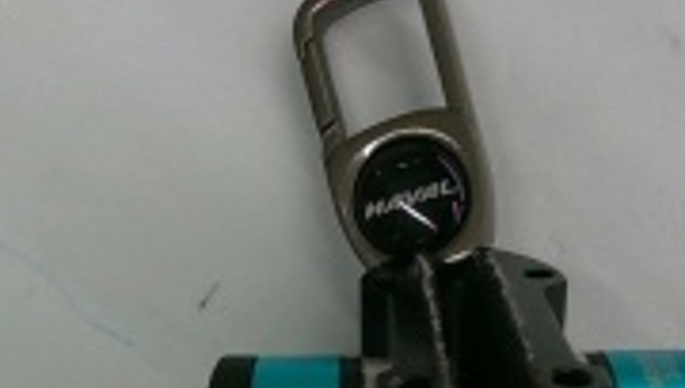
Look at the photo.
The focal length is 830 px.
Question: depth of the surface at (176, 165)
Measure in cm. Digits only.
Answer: 11.9

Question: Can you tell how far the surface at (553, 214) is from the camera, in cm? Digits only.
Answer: 11.3

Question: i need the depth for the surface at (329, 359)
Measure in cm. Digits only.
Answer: 8.8

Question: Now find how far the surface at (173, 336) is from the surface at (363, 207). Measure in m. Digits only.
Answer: 0.040

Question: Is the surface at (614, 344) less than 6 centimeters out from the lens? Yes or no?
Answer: No.

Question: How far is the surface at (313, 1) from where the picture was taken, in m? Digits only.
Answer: 0.119

